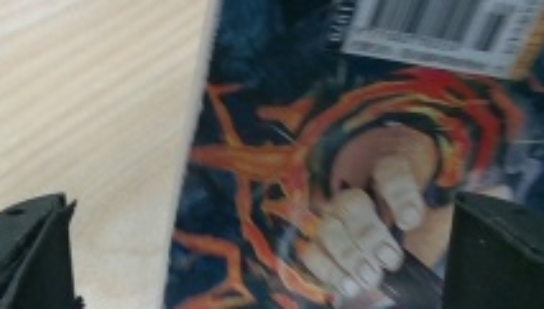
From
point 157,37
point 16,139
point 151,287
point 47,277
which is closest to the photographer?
point 47,277

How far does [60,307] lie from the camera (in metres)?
0.09

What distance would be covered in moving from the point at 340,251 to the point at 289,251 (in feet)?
0.04

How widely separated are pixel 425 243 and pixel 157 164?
0.09 meters

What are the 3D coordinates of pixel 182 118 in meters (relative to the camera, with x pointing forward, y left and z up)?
(0.201, 0.033, 0.013)

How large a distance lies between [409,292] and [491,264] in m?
0.05

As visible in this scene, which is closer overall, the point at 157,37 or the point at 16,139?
the point at 16,139

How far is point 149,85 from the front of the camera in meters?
0.21

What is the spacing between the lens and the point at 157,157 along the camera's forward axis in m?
0.19

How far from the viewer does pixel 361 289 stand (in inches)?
5.33

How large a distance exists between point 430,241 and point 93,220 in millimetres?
97

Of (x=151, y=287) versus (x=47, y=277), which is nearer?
(x=47, y=277)

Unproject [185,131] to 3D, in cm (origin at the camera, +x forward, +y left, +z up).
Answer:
(19.7, 3.1, 0.8)

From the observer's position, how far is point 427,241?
13.7 centimetres

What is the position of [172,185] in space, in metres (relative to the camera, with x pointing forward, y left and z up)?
(0.179, 0.033, -0.010)

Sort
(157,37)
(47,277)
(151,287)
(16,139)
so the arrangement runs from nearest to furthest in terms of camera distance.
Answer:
(47,277)
(151,287)
(16,139)
(157,37)

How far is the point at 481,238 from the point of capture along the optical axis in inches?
3.70

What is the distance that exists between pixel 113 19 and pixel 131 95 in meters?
0.05

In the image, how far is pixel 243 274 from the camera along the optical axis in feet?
0.43

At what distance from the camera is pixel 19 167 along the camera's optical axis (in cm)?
17.5

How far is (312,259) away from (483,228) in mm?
49

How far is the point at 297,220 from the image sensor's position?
0.435 ft
